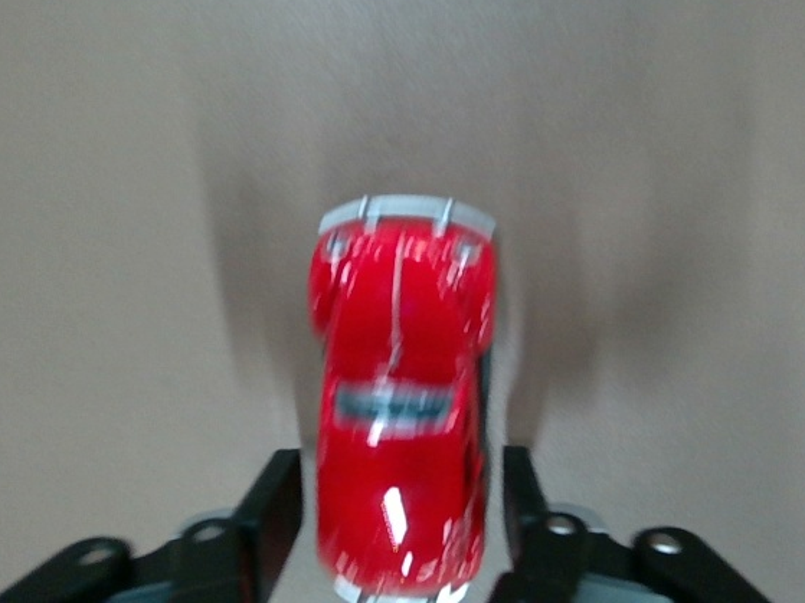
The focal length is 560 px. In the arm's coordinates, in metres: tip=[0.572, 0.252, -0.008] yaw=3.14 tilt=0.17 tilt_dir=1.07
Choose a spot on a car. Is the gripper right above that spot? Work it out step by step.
Car: pixel (401, 546)
Going straight down, the gripper lands at: (402, 474)
Error right in the image ≈ 0.006 m
Error up in the image ≈ 0.010 m (measured parallel to the ground, though from here the point appears below the landing spot)
Image right, in the arm's axes = (cos(yaw), sin(yaw)) = (cos(3.14), sin(3.14)) = (-1.000, 0.002)
Image up, in the arm's axes = (-sin(yaw), cos(yaw)) = (-0.002, -1.000)
Move = error right · image right + error up · image up = 0.006 · (-1.000, 0.002) + 0.010 · (-0.002, -1.000) = (-0.006, -0.010) m
New position = tip + move = (0.572, 0.252) + (-0.006, -0.010) = (0.566, 0.242) m
Distance to move = √((-0.006)² + (-0.010)²) = 0.012 m
Lined up (within 0.02 m)? 0.012 < 0.02, so yes
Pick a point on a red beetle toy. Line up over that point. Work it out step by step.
Red beetle toy: pixel (401, 416)
Going straight down, the gripper lands at: (402, 474)
Error right in the image ≈ 0.006 m
Error up in the image ≈ 0.038 m
Image right, in the arm's axes = (cos(yaw), sin(yaw)) = (cos(3.14), sin(3.14)) = (-1.000, 0.002)
Image up, in the arm's axes = (-sin(yaw), cos(yaw)) = (-0.002, -1.000)
Move = error right · image right + error up · image up = 0.006 · (-1.000, 0.002) + 0.038 · (-0.002, -1.000) = (-0.006, -0.038) m
New position = tip + move = (0.572, 0.252) + (-0.006, -0.038) = (0.566, 0.214) m
Distance to move = √((-0.006)² + (-0.038)²) = 0.038 m
Lined up before the move (within 0.02 m)? 0.038 ≥ 0.02, so no
